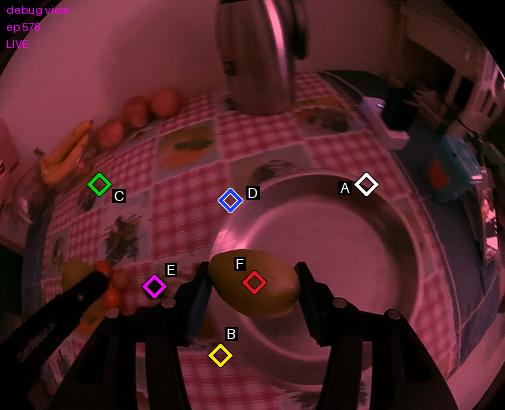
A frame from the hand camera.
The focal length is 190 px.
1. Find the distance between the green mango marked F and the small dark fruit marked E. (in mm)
163
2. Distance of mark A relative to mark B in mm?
254
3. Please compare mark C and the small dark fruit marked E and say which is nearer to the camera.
small dark fruit marked E
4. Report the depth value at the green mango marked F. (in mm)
94
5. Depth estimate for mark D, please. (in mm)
249
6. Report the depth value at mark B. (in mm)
173
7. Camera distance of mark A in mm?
195
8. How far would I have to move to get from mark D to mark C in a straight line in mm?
308
